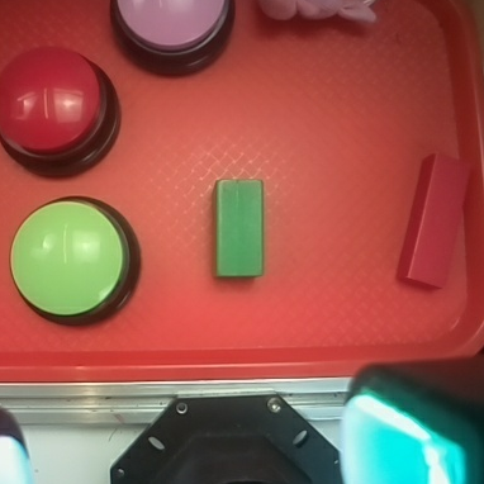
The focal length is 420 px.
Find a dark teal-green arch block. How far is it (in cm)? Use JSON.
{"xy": [240, 227], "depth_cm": 26.0}
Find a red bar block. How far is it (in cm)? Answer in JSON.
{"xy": [433, 219], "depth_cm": 27.7}
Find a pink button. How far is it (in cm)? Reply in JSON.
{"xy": [172, 8], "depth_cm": 26.2}
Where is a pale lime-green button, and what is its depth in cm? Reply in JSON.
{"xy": [69, 260], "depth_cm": 25.5}
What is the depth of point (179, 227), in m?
0.288
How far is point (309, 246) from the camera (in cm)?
28.9
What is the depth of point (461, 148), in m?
0.293
